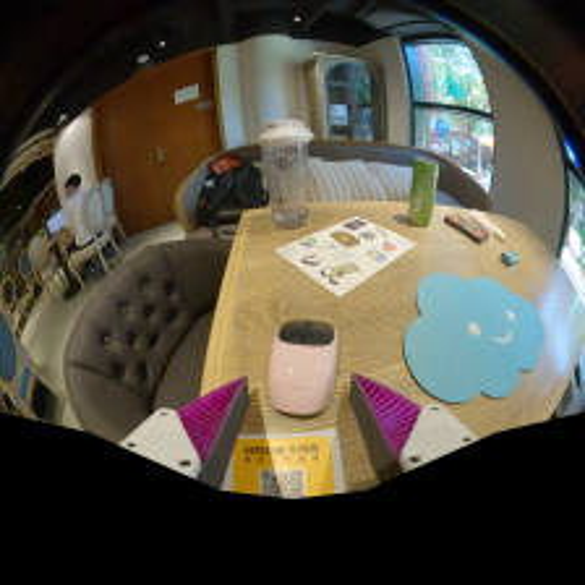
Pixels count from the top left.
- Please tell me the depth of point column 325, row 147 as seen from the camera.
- 126.8 centimeters.
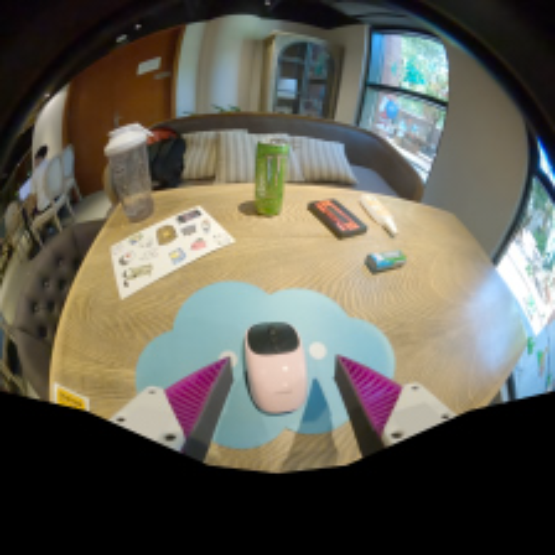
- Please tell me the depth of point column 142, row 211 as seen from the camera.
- 37.9 centimeters.
